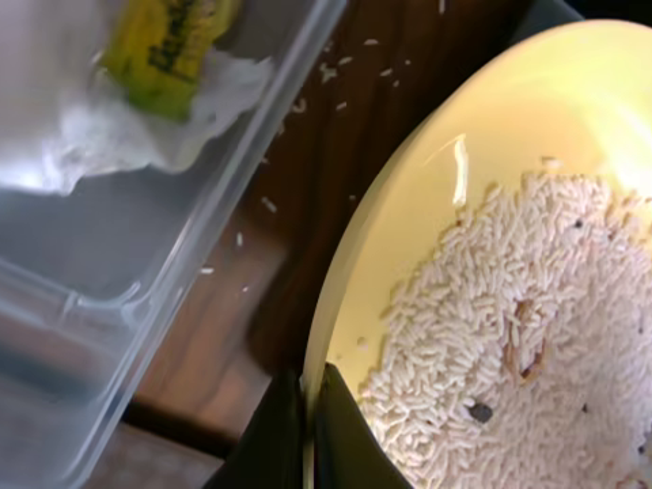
the point at [135, 364] camera depth (mm) = 230
the point at [76, 241] depth value (mm) = 207
lens-to-point at [410, 23] distance (mm) = 213
closer: the point at [208, 322] or the point at [57, 26] = point at [57, 26]
